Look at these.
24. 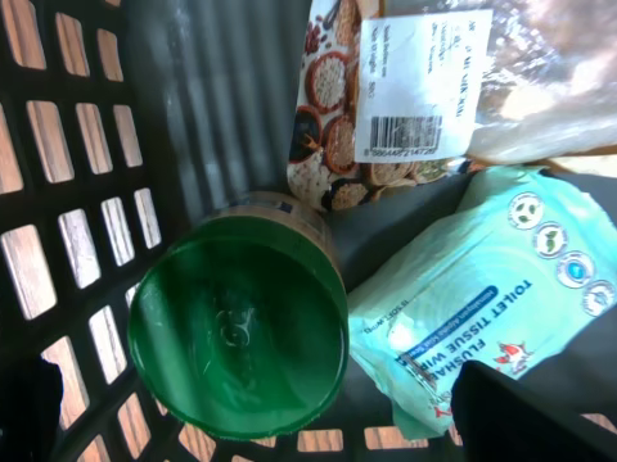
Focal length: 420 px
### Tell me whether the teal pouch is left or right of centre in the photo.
right

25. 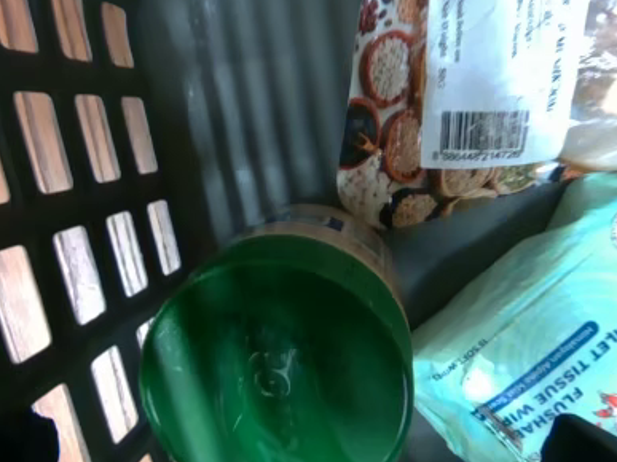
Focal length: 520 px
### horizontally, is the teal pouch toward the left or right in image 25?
right

